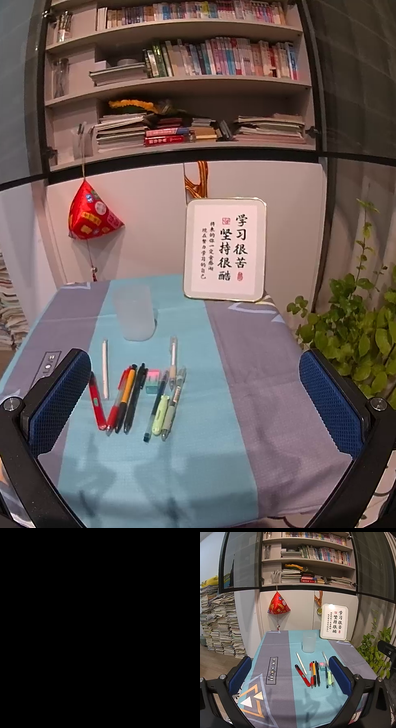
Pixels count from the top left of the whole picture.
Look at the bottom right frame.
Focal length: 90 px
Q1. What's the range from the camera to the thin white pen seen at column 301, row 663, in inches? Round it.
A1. The depth of the thin white pen seen at column 301, row 663 is 16 inches.

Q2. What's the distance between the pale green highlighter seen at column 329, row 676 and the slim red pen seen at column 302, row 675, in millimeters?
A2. A string stretched from the pale green highlighter seen at column 329, row 676 to the slim red pen seen at column 302, row 675 would measure 107 millimeters.

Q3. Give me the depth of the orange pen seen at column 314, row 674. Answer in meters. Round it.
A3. From where the picture was taken, the orange pen seen at column 314, row 674 is about 0.33 meters away.

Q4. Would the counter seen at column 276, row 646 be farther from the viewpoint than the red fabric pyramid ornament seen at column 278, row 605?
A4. No.

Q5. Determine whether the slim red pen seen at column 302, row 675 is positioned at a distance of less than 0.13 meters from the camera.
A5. No.

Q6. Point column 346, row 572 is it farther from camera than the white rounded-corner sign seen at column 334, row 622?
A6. Yes.

